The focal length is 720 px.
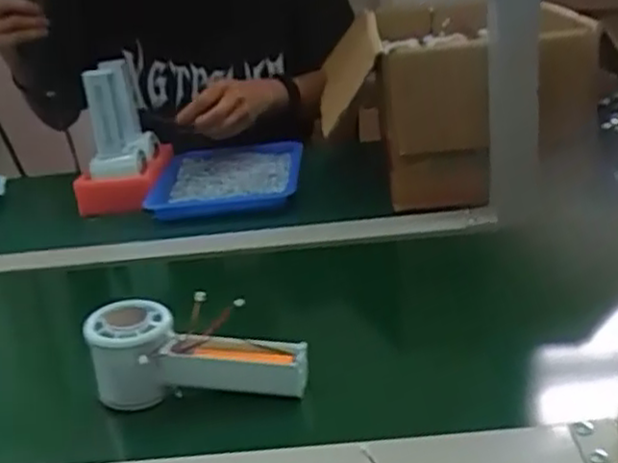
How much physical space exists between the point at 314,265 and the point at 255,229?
0.078m

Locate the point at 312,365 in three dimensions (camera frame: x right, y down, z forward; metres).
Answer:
(0.004, 0.155, 0.826)

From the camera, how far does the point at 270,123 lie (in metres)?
0.963

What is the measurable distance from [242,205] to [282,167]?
0.132 meters

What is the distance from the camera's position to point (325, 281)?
0.768 meters

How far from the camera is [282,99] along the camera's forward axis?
1.017 m

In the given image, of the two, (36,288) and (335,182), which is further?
(335,182)

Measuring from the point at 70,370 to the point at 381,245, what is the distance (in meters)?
0.416

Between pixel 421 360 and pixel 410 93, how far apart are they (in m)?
0.301

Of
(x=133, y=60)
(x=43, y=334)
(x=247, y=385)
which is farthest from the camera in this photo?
(x=133, y=60)

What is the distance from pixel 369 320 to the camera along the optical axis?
0.804 metres

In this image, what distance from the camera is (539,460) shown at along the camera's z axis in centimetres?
41.0

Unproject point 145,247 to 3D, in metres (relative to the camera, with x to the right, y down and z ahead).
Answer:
(-0.172, 0.017, 0.758)

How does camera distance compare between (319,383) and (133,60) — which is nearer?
(319,383)

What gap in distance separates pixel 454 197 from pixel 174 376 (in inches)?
14.93

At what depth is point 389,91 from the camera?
0.713m

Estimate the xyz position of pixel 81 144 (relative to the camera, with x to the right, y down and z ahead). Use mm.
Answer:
(-384, -147, 1213)

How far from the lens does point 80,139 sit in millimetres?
1202

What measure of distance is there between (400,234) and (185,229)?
23.9 cm

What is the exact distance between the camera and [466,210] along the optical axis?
0.750m

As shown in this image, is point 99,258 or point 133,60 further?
point 133,60

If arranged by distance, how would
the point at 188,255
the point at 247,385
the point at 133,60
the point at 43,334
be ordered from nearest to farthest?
the point at 247,385, the point at 188,255, the point at 43,334, the point at 133,60

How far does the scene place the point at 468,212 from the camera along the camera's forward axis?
748 mm
